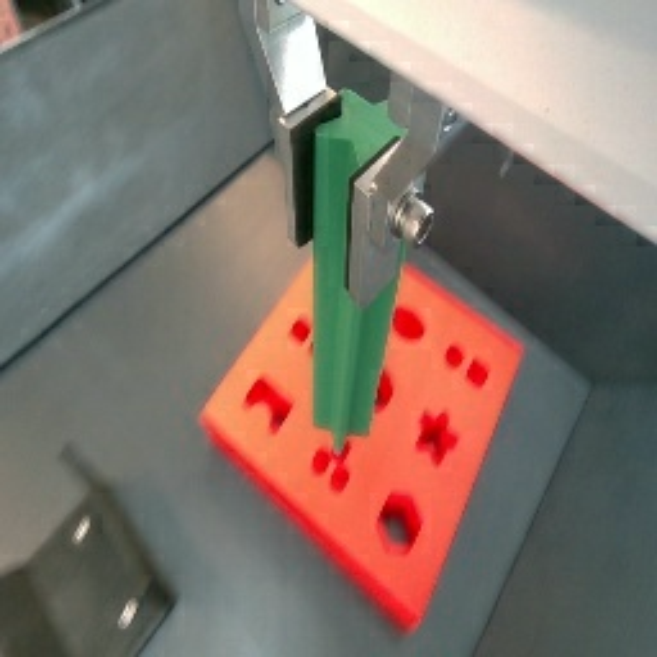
- How far does the camera sit from the red board at (452, 483)?
- I'd say 34.9 centimeters.
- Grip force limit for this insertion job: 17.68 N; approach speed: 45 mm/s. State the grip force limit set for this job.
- The grip force limit is 17.68 N.
- Depth ordering question: the point at (614, 486) in front of the point at (93, 150) relative to the camera?
- yes
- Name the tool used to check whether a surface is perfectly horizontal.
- A spirit level
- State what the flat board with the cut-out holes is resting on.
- The board is resting on a grey surface.
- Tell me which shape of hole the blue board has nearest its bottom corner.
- The board is red-orange rather than blue, and the hole nearest its bottom corner is a hexagon.
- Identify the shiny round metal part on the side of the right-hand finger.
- It is a metal screw or bolt.
- Which is closest to the camera between the point at (288, 630) and the point at (188, 216)?
- The point at (288, 630) is the nearer one.
- I'm wondering how far the point at (234, 286) is from the red board at (452, 483).
- Roughly 30.2 centimeters in a straight line.
